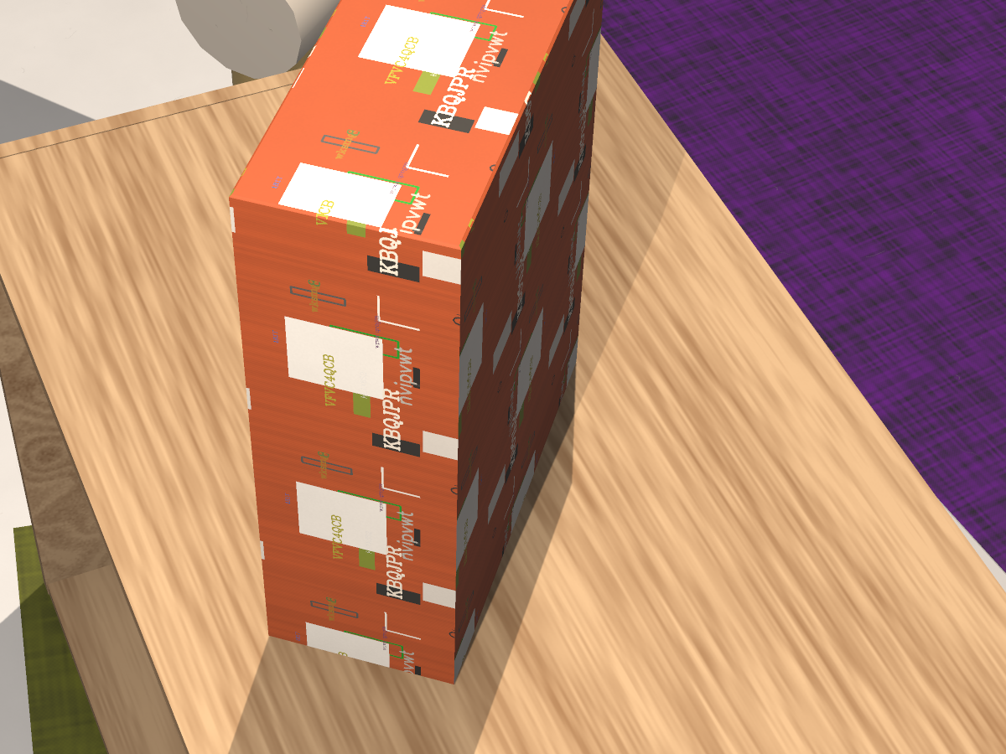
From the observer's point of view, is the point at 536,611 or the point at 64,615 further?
the point at 64,615

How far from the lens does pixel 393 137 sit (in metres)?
0.613

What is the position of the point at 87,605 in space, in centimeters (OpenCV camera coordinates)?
(-21.0, 11.5, 110.3)

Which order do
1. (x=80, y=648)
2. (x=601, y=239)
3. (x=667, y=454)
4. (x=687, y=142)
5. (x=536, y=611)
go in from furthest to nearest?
(x=687, y=142) → (x=80, y=648) → (x=601, y=239) → (x=667, y=454) → (x=536, y=611)

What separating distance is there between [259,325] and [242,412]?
189 mm

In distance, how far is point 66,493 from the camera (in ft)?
3.506

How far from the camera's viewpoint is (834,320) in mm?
2178

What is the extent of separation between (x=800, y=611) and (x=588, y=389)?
125 millimetres

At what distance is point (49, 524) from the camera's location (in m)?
1.079

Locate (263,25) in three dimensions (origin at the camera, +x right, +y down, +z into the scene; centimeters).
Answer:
(-13.1, -19.3, 119.7)

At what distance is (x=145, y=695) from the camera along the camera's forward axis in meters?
1.067

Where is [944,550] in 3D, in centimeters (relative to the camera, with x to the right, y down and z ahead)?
(15.8, 6.2, 78.0)

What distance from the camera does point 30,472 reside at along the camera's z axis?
1.047 meters

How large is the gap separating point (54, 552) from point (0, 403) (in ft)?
0.463

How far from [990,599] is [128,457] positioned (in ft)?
1.028

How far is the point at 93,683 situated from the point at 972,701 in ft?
1.617

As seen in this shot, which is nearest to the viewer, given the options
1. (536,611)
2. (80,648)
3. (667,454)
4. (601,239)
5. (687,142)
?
(536,611)

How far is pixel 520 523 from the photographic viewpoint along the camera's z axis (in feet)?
2.569

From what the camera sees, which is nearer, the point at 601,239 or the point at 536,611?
the point at 536,611

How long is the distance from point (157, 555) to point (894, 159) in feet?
5.544

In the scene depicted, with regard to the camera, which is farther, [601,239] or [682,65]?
[682,65]

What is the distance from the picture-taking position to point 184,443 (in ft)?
2.639

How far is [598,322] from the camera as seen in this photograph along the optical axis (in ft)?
2.794
